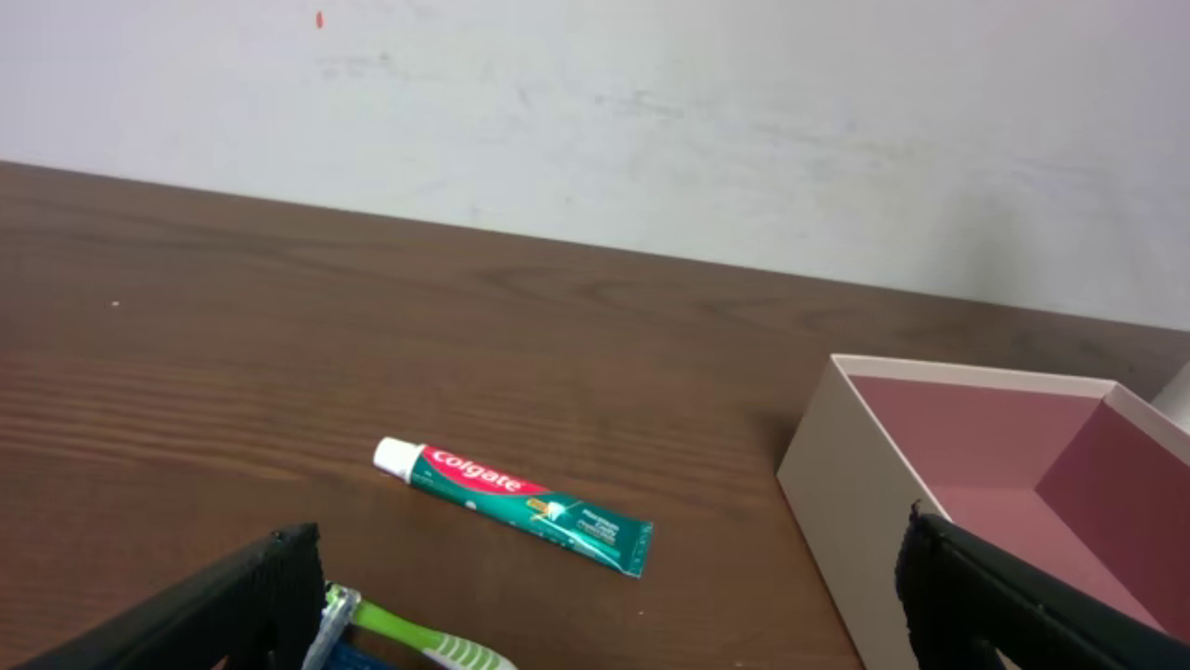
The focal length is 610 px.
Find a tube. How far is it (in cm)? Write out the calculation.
Location: (605, 536)
Opposite edges: (374, 455), (646, 551)
Apparent size = √((646 − 374)² + (551 − 455)²) = 288 px
True size ≈ 14.6 cm
Distance = focal length × true size / apparent size = 610 × 14.6 / 288 = 30.9 cm
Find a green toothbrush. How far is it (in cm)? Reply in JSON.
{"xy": [374, 616], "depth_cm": 24.4}
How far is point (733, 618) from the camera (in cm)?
28.1
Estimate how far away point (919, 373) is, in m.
0.340
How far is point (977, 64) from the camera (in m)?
0.534
